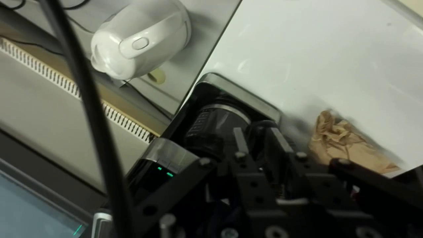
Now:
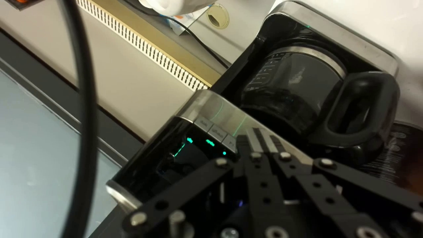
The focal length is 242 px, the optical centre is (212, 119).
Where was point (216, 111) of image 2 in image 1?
[170, 152]
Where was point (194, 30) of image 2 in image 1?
[135, 85]
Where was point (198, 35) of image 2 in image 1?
[139, 89]
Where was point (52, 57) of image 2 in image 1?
out of view
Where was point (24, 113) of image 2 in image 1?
out of view
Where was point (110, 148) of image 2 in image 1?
[57, 197]
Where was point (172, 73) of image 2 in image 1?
[116, 122]
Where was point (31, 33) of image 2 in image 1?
out of view
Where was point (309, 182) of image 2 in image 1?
on the gripper
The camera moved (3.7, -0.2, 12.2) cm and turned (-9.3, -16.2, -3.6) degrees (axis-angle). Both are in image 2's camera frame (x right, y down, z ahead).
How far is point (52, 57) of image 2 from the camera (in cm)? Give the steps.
In image 1: out of view, so can't triangulate
Estimated depth ≈ 61.5 cm
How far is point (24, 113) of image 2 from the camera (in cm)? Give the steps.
In image 1: out of view, so can't triangulate
Estimated depth ≈ 61.8 cm
